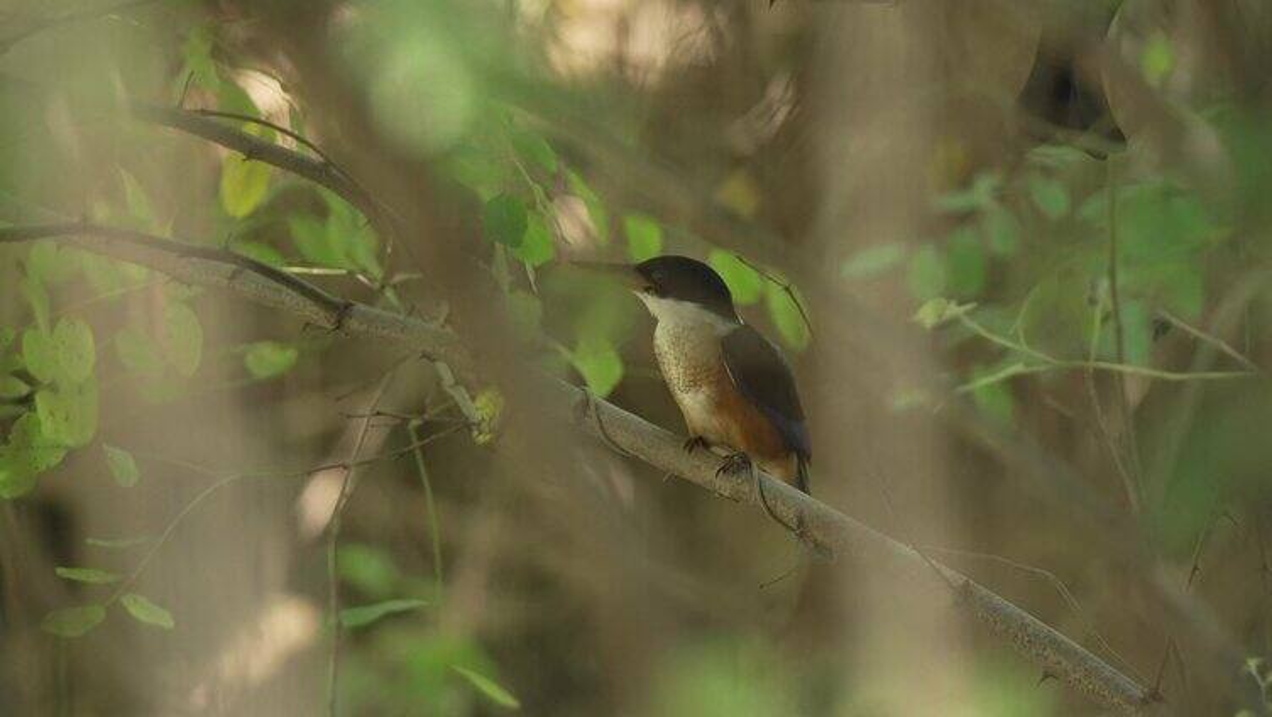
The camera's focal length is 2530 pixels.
> How far back from the lens is the bird @ <721, 371>?
A. 1.6 m B. 3.4 m C. 0.4 m D. 0.8 m
A
